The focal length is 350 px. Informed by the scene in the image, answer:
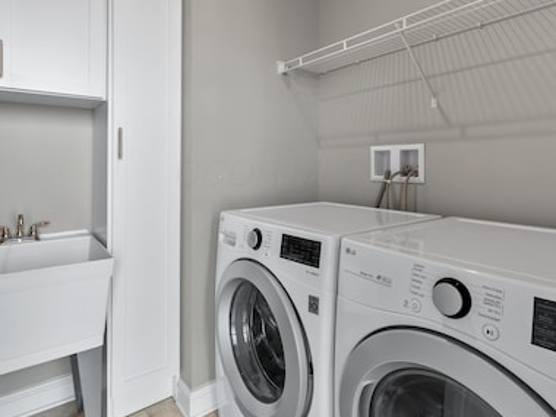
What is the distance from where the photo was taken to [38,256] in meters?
1.63

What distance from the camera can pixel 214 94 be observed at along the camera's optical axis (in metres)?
1.69

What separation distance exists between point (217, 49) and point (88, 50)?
0.59 meters

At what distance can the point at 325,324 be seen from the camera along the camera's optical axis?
102 cm

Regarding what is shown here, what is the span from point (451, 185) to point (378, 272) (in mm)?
859

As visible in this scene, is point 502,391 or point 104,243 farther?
point 104,243

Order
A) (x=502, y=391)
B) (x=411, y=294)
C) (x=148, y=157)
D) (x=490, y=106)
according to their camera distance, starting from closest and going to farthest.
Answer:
(x=502, y=391) < (x=411, y=294) < (x=490, y=106) < (x=148, y=157)

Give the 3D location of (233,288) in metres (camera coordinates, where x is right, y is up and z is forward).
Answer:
(-0.18, -0.31, 1.44)

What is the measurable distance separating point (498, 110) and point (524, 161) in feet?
0.72

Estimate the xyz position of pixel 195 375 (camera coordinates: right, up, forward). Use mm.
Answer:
(-405, -787, 1766)

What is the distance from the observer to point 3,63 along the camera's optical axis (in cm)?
128

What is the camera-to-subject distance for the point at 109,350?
5.35 feet

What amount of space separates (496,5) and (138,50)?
1504 mm

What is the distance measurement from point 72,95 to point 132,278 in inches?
34.1

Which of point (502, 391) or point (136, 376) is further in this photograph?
point (136, 376)

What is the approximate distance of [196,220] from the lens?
1.70m

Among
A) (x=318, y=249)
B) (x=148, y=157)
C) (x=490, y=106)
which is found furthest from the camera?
(x=148, y=157)

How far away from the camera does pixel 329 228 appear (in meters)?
1.14

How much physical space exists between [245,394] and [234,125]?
47.1 inches

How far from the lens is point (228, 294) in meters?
1.46

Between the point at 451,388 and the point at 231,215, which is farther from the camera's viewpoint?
the point at 231,215

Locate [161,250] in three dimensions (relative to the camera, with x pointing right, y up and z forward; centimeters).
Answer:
(-58, -20, 173)

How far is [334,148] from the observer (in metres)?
2.06
